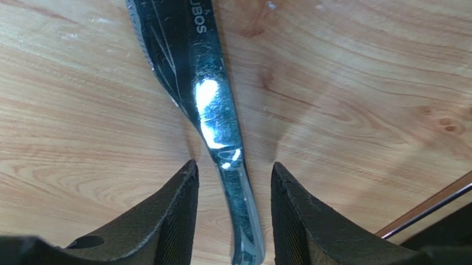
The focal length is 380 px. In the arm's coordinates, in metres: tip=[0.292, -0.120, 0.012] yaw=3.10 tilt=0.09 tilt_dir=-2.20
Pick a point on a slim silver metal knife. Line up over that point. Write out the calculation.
Slim silver metal knife: pixel (177, 11)
Spot straight below the gripper: (234, 168)
Offset right in the picture ≈ -0.015 m
Offset up in the picture ≈ 0.069 m
Picture right, in the arm's axes = (cos(yaw), sin(yaw)) = (cos(3.10), sin(3.10)) = (-0.999, 0.042)
Picture up, in the arm's axes = (-sin(yaw), cos(yaw)) = (-0.042, -0.999)
Move = offset right * picture right + offset up * picture up = -0.015 * (-0.999, 0.042) + 0.069 * (-0.042, -0.999) = (0.012, -0.070) m
New position = tip + move = (0.292, -0.120) + (0.012, -0.070) = (0.304, -0.190) m
Distance to move = sqrt(0.012^2 + (-0.070)^2) = 0.071 m
Lined up before moving (within 0.02 m)? 0.071 >= 0.02, so no
